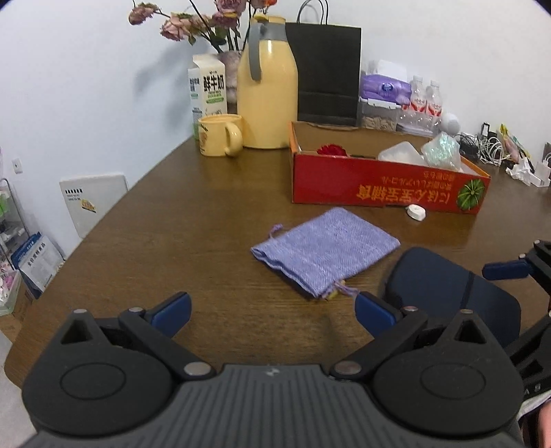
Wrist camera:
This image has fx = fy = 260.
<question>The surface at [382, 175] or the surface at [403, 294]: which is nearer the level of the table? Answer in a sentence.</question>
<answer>The surface at [403, 294] is lower.</answer>
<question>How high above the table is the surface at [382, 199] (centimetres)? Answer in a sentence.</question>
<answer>Its height is 1.6cm.</answer>
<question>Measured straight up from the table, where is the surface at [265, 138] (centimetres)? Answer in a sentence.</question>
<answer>It's 2.4cm up.</answer>
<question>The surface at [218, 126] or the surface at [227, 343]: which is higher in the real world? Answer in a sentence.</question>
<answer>The surface at [218, 126] is higher.</answer>
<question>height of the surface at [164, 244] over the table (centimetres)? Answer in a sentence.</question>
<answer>It's 0.0cm up.</answer>
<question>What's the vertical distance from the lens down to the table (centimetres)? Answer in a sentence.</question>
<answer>The camera is at 17.1cm.</answer>
